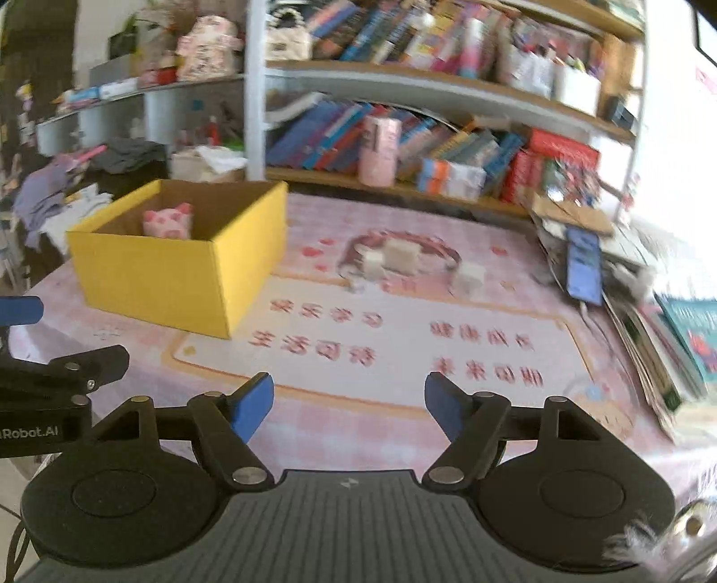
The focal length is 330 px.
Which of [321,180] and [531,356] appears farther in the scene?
[321,180]

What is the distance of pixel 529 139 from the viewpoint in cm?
68.7

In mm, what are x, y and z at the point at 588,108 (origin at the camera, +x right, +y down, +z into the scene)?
(538, -428, 511)

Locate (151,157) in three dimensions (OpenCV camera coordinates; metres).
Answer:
(-0.581, -0.420, 0.798)

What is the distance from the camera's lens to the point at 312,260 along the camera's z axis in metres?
0.507

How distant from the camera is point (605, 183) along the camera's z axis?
0.659 meters

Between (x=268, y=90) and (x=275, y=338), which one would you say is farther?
(x=268, y=90)

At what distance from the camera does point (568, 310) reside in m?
0.448

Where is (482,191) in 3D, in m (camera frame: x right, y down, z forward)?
(0.336, -0.269, 0.759)

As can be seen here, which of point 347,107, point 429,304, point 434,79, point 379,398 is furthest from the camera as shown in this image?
point 347,107

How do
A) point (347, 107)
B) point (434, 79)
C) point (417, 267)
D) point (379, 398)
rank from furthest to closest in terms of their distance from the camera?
point (347, 107)
point (434, 79)
point (417, 267)
point (379, 398)

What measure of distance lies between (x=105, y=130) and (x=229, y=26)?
0.761m

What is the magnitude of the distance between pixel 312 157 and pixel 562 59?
672 millimetres

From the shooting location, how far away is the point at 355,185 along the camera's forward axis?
0.760 metres

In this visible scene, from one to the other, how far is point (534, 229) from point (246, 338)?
73.4 cm

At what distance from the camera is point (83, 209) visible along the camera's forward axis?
1.996ft

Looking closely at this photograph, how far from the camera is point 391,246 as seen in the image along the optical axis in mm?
485

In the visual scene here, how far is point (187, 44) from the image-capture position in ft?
1.894

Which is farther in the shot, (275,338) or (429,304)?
(429,304)

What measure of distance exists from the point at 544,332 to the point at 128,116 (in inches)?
60.66

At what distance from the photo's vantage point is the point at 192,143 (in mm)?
900

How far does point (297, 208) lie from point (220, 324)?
0.414 m

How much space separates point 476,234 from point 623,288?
32.7 centimetres
